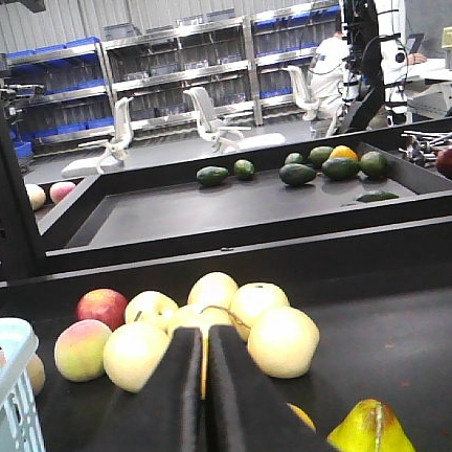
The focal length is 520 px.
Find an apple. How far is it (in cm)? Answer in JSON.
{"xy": [81, 342], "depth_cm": 65.6}
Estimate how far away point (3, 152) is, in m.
0.86
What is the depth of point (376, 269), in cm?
82.1
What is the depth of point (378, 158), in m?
1.30
